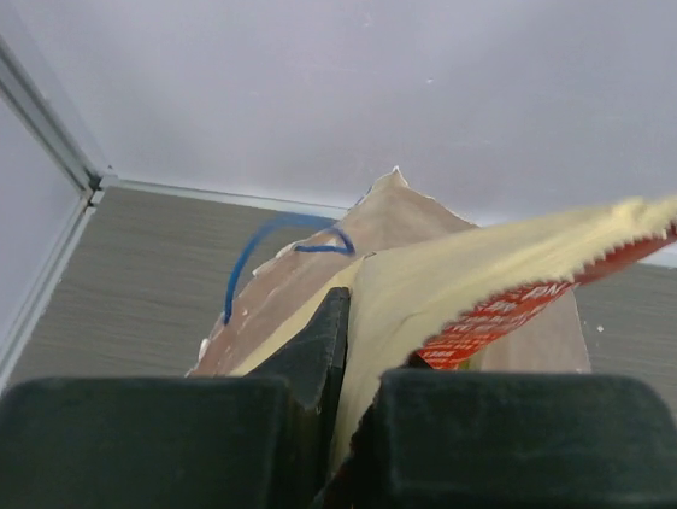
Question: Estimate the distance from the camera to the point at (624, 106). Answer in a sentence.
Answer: Seen from the camera, the point at (624, 106) lies at a depth of 46.0 cm.

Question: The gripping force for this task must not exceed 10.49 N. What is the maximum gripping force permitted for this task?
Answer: 10.49 N

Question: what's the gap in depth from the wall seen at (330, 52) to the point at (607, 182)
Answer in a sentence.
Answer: The distance from the camera to the point at (607, 182) exceeds that to the wall seen at (330, 52) by 9.2 cm.

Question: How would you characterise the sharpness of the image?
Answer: Slightly soft, with some blur

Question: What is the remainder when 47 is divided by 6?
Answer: 5

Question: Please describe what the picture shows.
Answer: A dark gripper holds a crumpled piece of packaging above a grey wood-grain surface enclosed by pale panels, with a brownish sheet-like item and a blue cord behind it.

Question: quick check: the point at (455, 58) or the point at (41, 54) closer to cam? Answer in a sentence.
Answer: Out of the point at (455, 58) and the point at (41, 54), closest to the camera is the point at (455, 58).

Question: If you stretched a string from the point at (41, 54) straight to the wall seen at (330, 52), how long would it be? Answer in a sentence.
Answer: From the point at (41, 54) to the wall seen at (330, 52) it is 33.3 cm.

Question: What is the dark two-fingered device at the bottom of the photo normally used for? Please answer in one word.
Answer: Gripping

